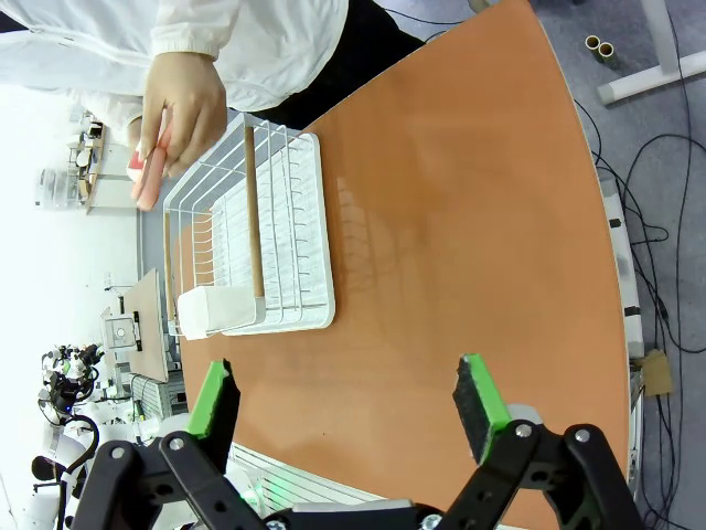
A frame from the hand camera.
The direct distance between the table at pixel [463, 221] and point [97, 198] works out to 4897 mm.
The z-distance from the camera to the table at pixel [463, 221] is 432 mm.
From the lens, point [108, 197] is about 4117 mm away.
